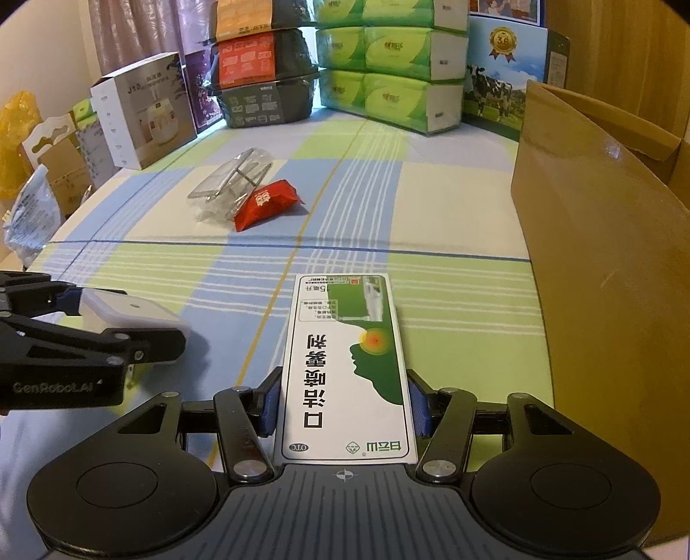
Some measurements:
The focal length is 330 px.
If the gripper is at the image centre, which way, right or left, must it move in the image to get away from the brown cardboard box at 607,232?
Left.

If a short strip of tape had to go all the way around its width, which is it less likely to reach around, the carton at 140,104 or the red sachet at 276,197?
The carton.

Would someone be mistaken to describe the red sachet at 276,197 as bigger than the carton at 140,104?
Yes.

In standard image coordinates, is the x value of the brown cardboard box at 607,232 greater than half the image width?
Yes.

